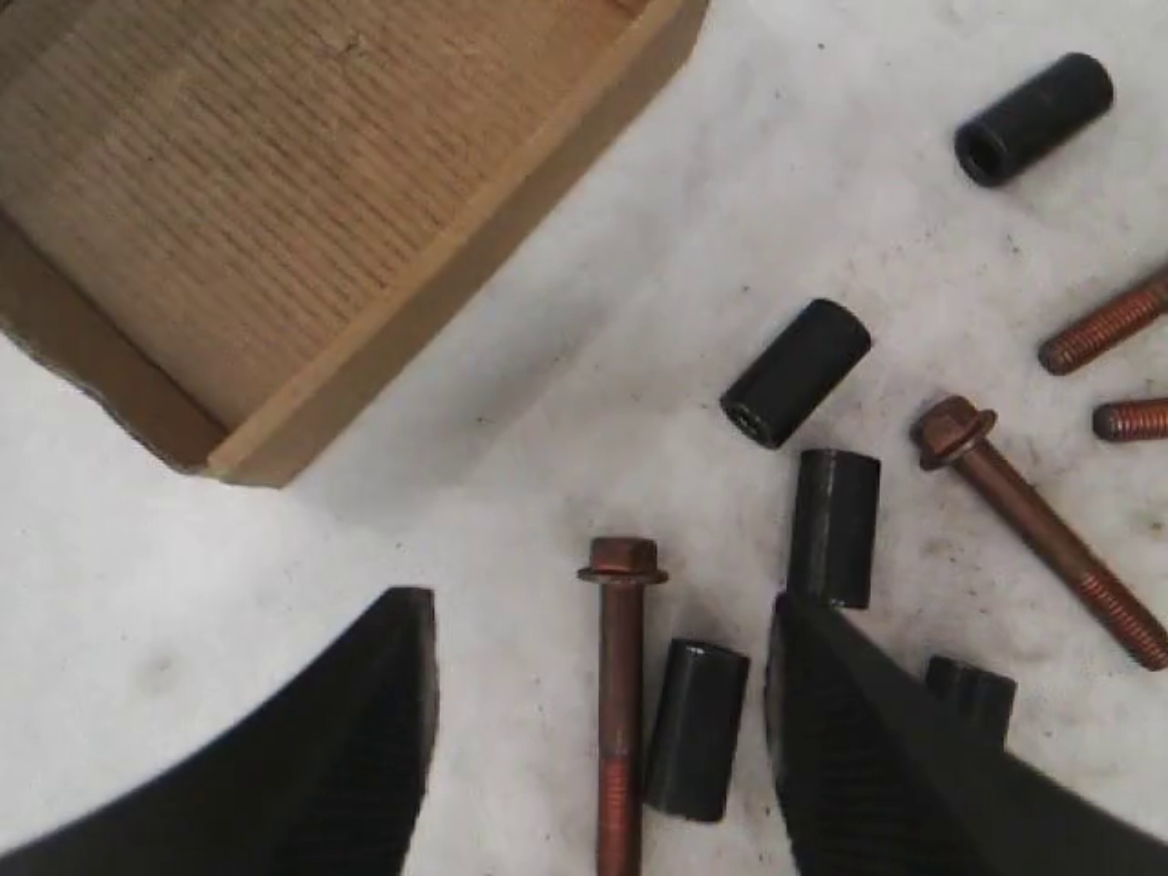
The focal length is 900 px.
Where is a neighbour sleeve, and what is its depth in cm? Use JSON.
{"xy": [694, 729], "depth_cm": 18.9}
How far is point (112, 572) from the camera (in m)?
0.210
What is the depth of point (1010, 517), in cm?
20.4
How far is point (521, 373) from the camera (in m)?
0.219
